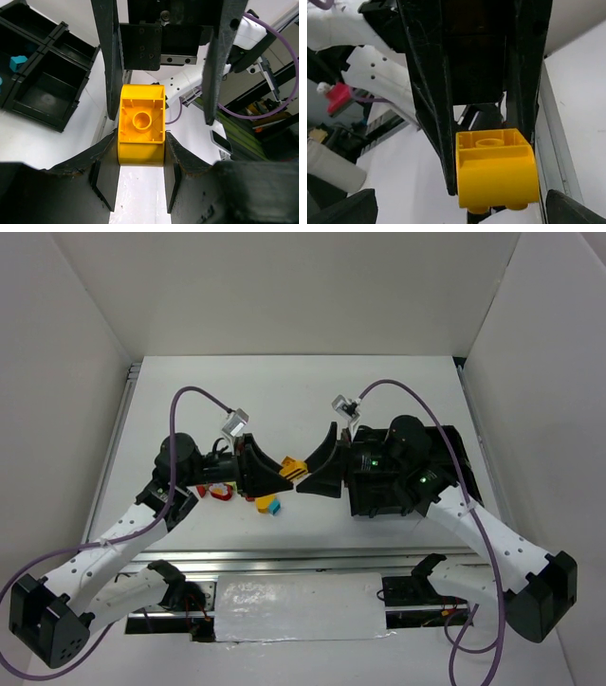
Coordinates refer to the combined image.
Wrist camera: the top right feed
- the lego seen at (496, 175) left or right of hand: right
